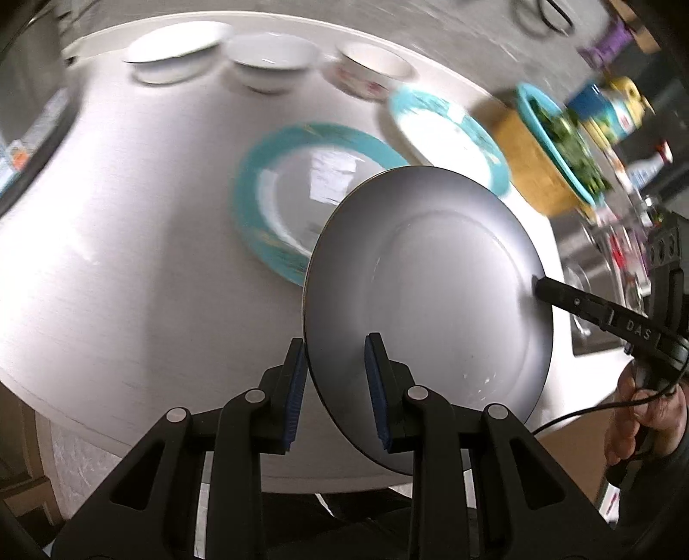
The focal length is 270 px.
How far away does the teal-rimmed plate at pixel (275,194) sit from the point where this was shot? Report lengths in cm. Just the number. 26.1
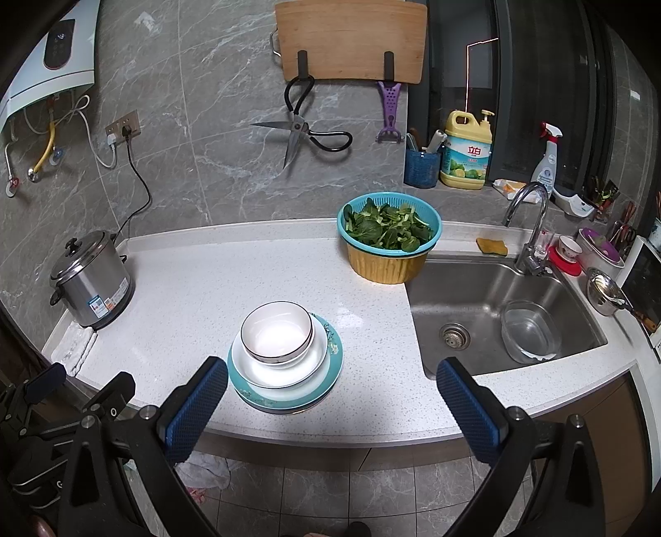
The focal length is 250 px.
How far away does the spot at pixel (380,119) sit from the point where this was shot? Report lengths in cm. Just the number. 53.8
